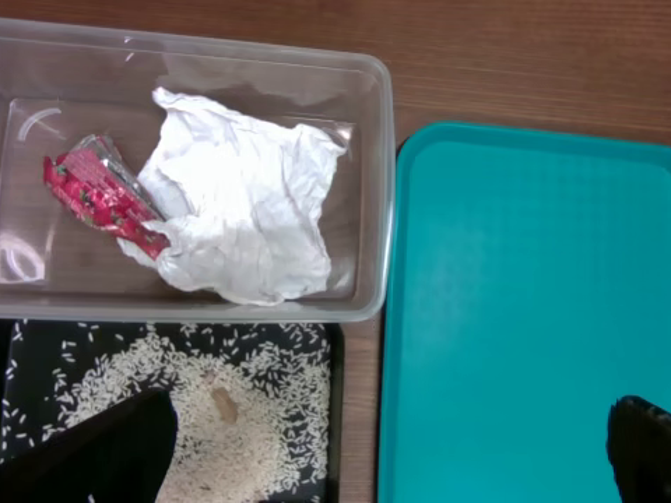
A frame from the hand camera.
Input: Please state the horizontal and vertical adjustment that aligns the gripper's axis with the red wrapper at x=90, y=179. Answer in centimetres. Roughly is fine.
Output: In gripper coordinates, pointing the fingers straight at the red wrapper at x=90, y=179 calls for a shift of 23 centimetres to the left and 3 centimetres down.
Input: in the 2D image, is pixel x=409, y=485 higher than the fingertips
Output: No.
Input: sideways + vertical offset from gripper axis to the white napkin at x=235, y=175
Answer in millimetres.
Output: You'd move 131 millimetres to the left and 35 millimetres down.
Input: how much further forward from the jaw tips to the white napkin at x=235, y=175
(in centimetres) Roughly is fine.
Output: It's 29 centimetres.
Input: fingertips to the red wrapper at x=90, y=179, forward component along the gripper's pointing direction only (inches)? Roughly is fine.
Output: Around 10 inches forward.
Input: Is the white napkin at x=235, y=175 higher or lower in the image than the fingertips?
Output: The white napkin at x=235, y=175 is higher in the image.
